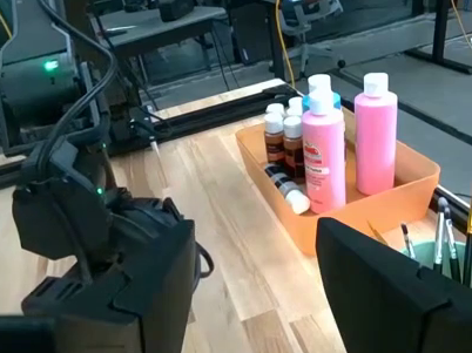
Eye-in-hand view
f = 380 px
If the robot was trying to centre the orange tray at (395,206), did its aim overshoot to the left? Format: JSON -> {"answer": "yes"}
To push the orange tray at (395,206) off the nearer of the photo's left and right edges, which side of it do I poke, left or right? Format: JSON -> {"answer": "left"}
